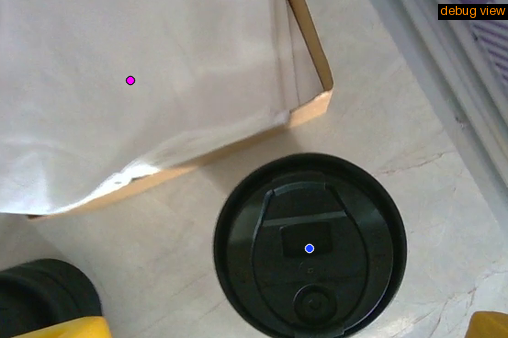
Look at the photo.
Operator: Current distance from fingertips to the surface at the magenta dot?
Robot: 217 millimeters
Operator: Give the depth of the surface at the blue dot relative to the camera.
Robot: 154 millimeters
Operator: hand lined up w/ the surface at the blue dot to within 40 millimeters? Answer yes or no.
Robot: Yes
